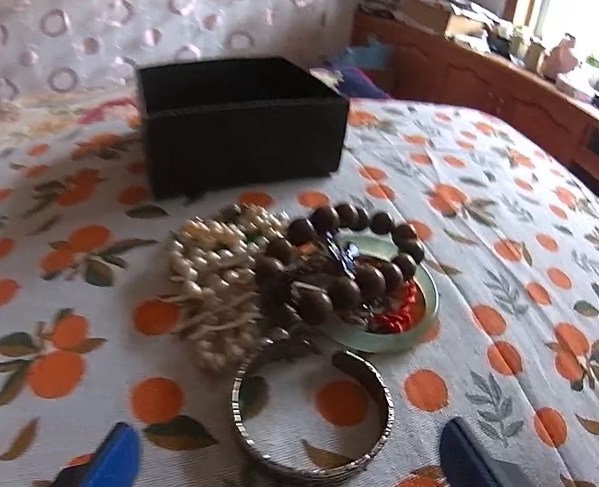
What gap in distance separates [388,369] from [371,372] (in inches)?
0.58

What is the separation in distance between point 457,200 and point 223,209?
16.8 cm

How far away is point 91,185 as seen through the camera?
9.67 inches

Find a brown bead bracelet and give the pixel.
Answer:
(342, 257)

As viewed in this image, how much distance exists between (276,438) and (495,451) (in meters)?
0.09

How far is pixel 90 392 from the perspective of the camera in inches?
5.28

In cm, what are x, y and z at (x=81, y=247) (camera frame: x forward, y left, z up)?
(19.7, 12.0, 0.2)

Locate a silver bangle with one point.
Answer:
(313, 418)

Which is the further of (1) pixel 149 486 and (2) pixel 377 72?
(2) pixel 377 72

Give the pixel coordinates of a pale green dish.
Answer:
(394, 328)

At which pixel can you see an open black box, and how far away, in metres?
[242, 124], 0.222 metres

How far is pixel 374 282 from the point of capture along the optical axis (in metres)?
0.17

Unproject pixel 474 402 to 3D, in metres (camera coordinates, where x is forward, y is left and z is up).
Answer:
(0.150, -0.077, -0.066)

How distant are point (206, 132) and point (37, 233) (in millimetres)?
118

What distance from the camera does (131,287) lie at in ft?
0.59

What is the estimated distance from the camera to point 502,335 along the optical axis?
0.18 metres

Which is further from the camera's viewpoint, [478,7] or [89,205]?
[478,7]

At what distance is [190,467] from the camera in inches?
4.64

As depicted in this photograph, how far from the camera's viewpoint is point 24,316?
0.16m

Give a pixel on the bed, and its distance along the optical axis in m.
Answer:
(517, 237), 0.253 m

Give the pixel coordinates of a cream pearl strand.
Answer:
[213,282]

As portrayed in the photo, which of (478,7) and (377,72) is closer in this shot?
(478,7)

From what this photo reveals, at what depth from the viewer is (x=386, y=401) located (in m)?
0.14
